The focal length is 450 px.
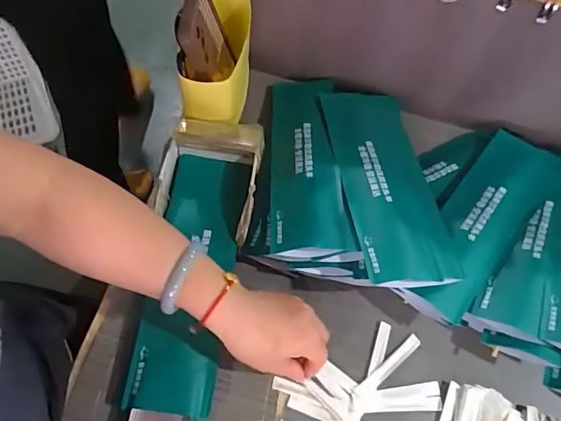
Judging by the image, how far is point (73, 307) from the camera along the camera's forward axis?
514mm

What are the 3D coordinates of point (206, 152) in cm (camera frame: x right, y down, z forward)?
(-8.8, -6.9, 53.8)

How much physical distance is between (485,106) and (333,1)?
0.242m

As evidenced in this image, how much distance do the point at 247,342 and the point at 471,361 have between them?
25.6 centimetres

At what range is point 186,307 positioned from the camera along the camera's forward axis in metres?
0.391

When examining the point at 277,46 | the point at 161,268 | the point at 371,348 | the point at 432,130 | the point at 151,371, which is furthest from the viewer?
the point at 432,130

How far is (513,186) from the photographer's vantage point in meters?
0.545

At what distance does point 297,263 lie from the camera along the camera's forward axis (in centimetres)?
47.0

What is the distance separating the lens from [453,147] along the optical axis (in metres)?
0.591

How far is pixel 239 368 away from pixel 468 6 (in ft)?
1.463

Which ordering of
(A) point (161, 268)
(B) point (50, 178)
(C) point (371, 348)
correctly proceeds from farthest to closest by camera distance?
(C) point (371, 348), (A) point (161, 268), (B) point (50, 178)

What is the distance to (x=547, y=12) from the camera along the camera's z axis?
1.524ft

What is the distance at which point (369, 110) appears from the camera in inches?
23.21

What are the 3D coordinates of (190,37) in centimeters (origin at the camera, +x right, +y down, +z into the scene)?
(-9.0, -17.3, 45.5)

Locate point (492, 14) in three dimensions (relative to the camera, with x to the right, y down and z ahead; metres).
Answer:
(0.225, -0.208, 0.480)

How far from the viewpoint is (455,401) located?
1.503 ft

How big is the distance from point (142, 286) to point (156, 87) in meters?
1.260

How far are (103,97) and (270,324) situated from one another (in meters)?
0.979

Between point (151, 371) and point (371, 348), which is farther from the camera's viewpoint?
point (371, 348)

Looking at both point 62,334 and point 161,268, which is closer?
point 161,268

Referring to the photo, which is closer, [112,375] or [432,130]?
[112,375]

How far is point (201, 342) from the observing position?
459 millimetres

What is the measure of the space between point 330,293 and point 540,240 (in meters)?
0.244
